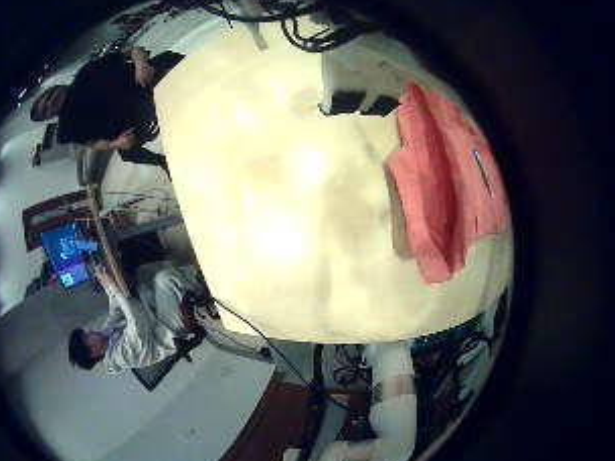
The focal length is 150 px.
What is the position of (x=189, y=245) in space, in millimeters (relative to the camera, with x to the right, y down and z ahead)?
(-1114, 112, 1147)

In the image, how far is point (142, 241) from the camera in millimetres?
1022

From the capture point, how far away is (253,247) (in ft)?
0.857

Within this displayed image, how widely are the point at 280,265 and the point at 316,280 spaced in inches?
2.66

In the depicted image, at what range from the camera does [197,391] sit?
67.1cm

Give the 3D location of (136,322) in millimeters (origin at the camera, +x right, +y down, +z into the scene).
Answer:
(-849, 474, 338)

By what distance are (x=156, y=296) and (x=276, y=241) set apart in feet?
3.197

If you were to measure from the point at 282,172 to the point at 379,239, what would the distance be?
173mm

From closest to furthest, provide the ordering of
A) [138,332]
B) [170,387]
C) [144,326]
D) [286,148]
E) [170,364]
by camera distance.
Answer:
[286,148]
[138,332]
[144,326]
[170,364]
[170,387]

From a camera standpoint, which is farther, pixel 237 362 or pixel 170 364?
pixel 237 362

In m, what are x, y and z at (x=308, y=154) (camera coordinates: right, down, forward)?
(0.008, -0.110, 0.222)

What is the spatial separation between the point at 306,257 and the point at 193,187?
0.872 ft

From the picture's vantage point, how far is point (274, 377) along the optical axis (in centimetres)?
104.7

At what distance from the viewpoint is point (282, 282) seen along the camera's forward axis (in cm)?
26.8

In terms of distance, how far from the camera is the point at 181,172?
0.805 ft

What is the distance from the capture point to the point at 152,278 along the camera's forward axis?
663 mm

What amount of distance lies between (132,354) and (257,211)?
1.082m

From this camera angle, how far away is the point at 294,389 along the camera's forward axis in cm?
96.6

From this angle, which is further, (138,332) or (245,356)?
(245,356)

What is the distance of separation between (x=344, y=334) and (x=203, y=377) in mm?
1822

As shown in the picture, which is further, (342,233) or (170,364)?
(170,364)

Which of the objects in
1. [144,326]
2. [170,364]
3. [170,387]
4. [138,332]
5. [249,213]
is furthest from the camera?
[170,387]

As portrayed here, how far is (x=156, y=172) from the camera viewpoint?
3.401ft
